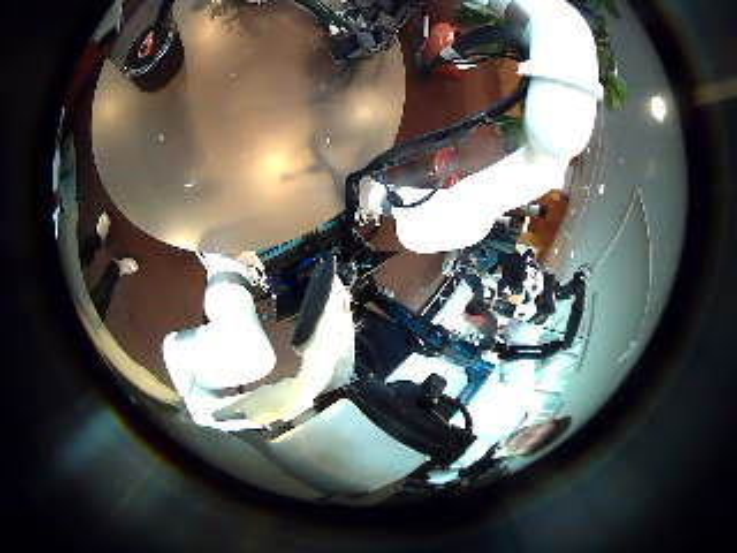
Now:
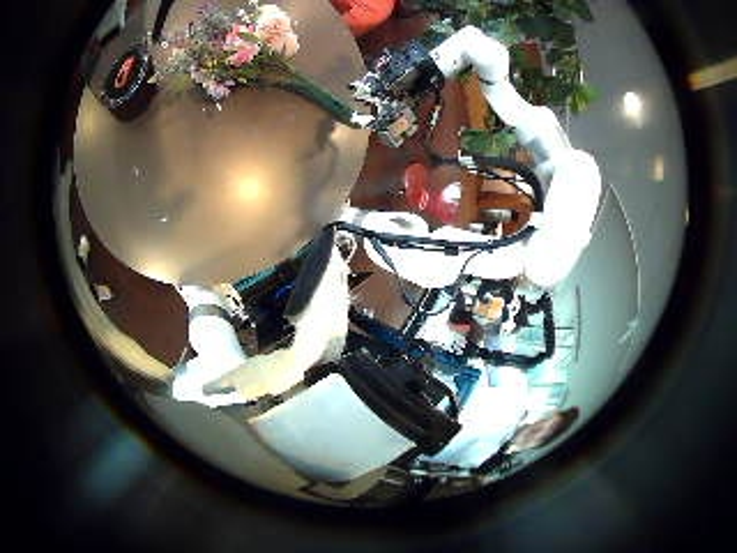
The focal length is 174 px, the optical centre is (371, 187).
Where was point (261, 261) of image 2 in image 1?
[287, 230]
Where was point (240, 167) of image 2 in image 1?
[271, 132]
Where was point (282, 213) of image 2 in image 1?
[311, 181]
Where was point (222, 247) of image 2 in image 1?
[248, 213]
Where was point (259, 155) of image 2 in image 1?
[290, 122]
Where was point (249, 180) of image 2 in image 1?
[280, 147]
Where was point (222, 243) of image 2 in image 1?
[248, 209]
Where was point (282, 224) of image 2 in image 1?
[311, 193]
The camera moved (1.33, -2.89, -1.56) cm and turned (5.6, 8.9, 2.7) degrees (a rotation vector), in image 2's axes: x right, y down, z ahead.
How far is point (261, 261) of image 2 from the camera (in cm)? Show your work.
Same point in image 1: (287, 230)
Lens distortion: too large to triangulate
Depth by eye ≈ 33.7 cm
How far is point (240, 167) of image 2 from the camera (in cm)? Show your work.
Same point in image 1: (271, 132)
Lens distortion: too large to triangulate
Depth by eye ≈ 30.5 cm
